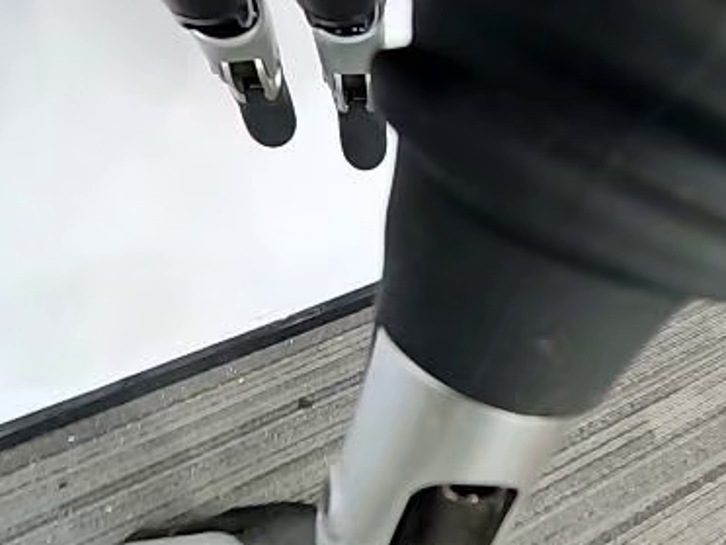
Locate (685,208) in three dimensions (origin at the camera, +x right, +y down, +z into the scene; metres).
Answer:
(0.032, -0.006, 0.060)

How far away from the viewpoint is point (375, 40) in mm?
144

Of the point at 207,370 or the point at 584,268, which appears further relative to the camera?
the point at 207,370

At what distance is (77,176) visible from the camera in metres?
0.351

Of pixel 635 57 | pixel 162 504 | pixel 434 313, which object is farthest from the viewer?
pixel 162 504

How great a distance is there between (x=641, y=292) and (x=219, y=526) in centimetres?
53.2

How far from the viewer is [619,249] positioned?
2.43 inches

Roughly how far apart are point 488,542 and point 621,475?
61.5cm

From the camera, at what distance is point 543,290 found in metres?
0.065

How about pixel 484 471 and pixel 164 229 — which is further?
pixel 164 229

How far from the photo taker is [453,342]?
7.2cm

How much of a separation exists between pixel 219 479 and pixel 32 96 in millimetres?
354

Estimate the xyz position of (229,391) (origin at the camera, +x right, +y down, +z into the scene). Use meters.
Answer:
(-0.121, 0.109, 0.563)

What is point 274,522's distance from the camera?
0.531 metres

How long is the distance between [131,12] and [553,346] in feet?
0.961

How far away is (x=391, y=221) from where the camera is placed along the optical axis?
0.073 metres

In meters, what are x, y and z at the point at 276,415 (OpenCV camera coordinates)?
(-0.079, 0.132, 0.566)

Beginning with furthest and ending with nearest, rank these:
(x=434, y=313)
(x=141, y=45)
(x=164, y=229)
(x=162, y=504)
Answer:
(x=162, y=504) > (x=164, y=229) > (x=141, y=45) > (x=434, y=313)

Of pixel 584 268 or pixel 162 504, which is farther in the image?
pixel 162 504

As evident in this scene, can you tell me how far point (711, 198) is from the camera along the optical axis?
6.0 centimetres

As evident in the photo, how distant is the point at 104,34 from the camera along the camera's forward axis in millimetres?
303

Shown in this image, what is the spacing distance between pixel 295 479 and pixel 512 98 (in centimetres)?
54.2
